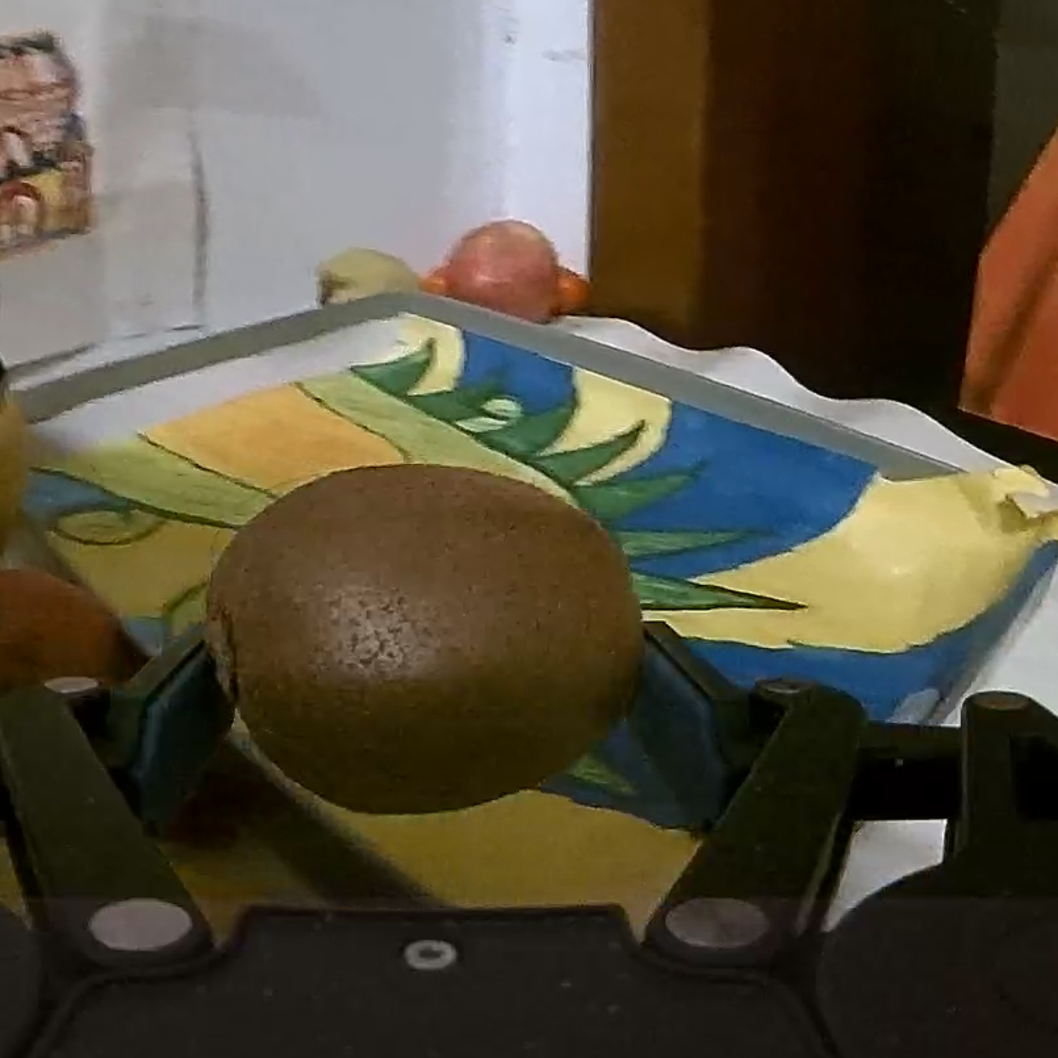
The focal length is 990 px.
Question: Ignore everything else; how wide is the brown kiwi at (415, 635)? Use centimeters. Just the number.
Answer: 5.4

Question: How far does the camera sit from the brown kiwi at (415, 635)? Use centimeters. Just the number.
Answer: 11.2

